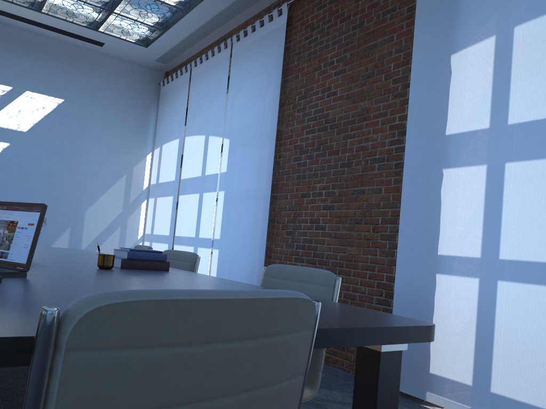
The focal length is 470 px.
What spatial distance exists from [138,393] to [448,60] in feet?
11.5

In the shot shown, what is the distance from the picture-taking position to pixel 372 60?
4229 mm

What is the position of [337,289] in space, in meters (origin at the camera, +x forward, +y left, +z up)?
(2.15, -0.29, -0.30)

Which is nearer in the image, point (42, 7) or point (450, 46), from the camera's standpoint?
point (450, 46)

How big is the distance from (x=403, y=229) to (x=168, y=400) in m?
3.18

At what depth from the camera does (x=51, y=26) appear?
23.0ft

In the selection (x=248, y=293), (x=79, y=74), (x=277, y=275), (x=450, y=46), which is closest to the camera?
(x=248, y=293)

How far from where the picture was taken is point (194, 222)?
6.69 metres

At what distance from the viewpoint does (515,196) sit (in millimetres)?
2958

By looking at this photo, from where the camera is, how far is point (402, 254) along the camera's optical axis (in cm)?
363

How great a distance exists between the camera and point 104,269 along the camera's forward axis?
2.47 metres

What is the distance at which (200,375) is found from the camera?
2.37 feet

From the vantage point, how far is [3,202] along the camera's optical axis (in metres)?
1.93

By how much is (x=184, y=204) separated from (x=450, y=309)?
463 centimetres

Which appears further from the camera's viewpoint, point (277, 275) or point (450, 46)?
point (450, 46)

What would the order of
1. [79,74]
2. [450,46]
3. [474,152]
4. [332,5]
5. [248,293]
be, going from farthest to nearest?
[79,74] → [332,5] → [450,46] → [474,152] → [248,293]

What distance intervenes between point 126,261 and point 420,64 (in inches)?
105

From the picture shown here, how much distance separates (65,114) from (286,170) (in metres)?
4.41

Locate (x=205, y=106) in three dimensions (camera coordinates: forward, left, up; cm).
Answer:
(680, 97, 169)

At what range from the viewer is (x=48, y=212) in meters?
7.45

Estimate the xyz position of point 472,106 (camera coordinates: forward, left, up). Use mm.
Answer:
(3275, -1381, 813)

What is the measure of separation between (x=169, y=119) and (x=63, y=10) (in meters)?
2.15

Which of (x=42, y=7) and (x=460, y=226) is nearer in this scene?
(x=460, y=226)
